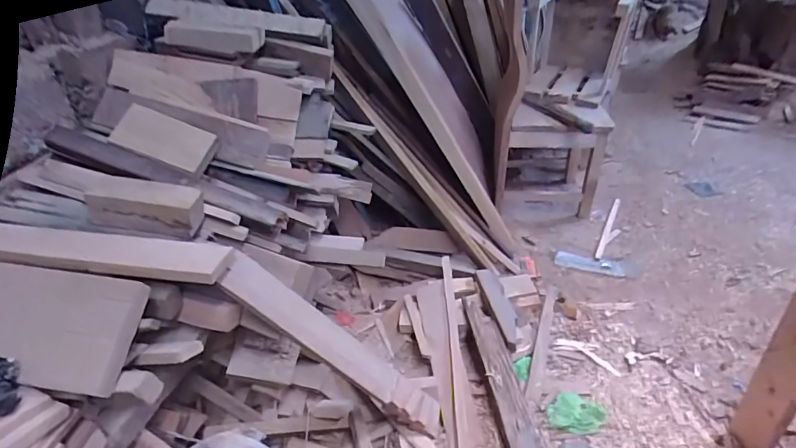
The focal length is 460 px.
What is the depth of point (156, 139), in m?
1.105
